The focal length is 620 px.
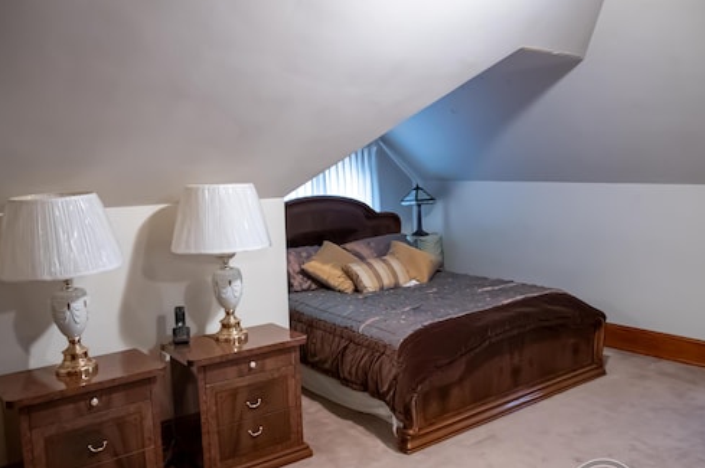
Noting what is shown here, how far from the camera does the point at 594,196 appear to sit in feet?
15.1

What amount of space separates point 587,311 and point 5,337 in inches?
123

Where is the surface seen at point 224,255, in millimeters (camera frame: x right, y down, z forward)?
(-602, 103, 2977)

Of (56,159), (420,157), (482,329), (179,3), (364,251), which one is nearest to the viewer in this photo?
(179,3)

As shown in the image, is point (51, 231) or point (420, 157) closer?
point (51, 231)

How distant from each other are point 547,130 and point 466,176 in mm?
1192

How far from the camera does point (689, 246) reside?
13.3 feet

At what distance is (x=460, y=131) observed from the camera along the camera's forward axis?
4.98 meters

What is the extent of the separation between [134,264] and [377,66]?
1481 mm

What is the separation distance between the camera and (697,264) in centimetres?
402

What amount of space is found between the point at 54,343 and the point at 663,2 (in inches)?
133

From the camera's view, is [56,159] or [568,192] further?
[568,192]

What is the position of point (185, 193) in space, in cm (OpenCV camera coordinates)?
(-75, -18, 286)

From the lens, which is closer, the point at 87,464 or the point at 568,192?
the point at 87,464

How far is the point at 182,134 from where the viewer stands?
276 cm

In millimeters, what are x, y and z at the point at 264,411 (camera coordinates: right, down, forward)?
(-401, 811, 2863)

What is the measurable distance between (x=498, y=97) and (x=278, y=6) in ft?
7.95

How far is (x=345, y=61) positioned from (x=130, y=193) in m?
1.16

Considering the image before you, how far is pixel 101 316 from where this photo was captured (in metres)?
2.96

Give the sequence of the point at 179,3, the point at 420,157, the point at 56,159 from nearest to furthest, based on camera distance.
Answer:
1. the point at 179,3
2. the point at 56,159
3. the point at 420,157

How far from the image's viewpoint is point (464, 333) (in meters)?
3.21

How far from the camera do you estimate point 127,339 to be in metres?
3.05

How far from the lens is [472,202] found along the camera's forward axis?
556 centimetres
